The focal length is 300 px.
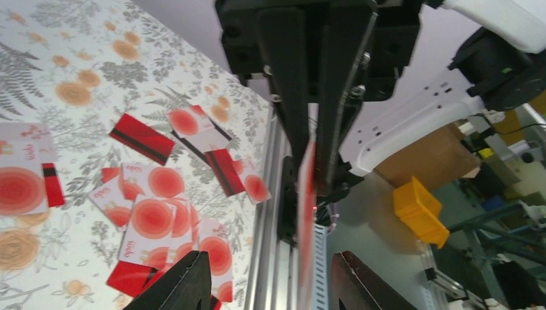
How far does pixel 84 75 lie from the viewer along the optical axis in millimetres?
428

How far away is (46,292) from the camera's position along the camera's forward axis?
27.1 cm

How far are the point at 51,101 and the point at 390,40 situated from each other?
1.325 ft

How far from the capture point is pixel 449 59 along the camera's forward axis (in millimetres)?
695

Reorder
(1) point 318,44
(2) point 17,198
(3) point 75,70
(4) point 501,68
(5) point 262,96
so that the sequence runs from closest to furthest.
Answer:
(1) point 318,44
(2) point 17,198
(4) point 501,68
(3) point 75,70
(5) point 262,96

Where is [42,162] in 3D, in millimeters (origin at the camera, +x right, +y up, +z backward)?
(-256, -9, -327)

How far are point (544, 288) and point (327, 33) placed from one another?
3713 millimetres

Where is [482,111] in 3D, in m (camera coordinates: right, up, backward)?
(0.269, 0.056, -0.392)

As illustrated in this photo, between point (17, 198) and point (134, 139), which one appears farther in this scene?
point (134, 139)

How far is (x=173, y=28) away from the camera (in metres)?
0.669

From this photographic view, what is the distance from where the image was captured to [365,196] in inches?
31.72

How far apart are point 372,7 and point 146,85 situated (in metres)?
0.453

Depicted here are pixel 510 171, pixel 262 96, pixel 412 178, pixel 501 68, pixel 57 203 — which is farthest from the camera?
pixel 510 171

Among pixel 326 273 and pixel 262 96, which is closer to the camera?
pixel 326 273

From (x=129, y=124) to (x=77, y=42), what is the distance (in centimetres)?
15.5

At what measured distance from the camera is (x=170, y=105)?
0.510 metres

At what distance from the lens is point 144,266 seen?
34.1cm

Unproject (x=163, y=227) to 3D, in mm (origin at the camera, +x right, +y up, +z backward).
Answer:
(-139, -92, -378)

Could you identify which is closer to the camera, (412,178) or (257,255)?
(257,255)

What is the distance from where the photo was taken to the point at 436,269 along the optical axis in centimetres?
80.3

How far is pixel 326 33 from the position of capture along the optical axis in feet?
0.420

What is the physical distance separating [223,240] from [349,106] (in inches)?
12.91
